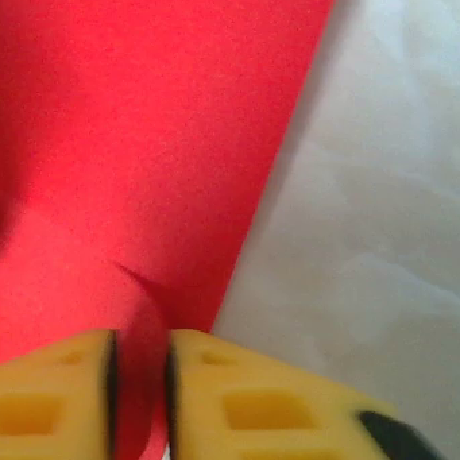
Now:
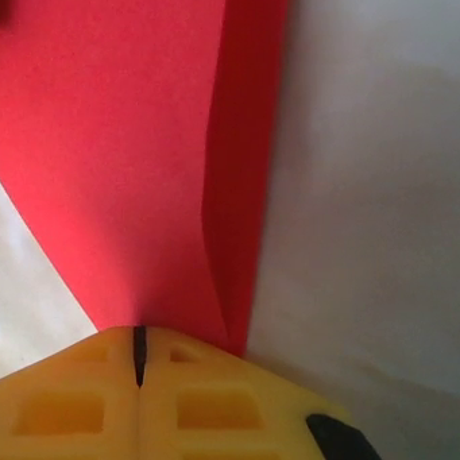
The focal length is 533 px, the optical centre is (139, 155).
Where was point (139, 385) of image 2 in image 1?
on the gripper
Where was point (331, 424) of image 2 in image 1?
on the gripper
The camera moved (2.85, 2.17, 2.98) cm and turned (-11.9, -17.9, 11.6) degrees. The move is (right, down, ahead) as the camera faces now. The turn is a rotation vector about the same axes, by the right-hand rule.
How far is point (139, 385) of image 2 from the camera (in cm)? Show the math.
Match in image 1: it moves with the camera, so can't triangulate
Estimated depth ~ 7.1 cm
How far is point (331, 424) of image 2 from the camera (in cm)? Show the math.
Match in image 1: it moves with the camera, so can't triangulate
Estimated depth ~ 6.1 cm
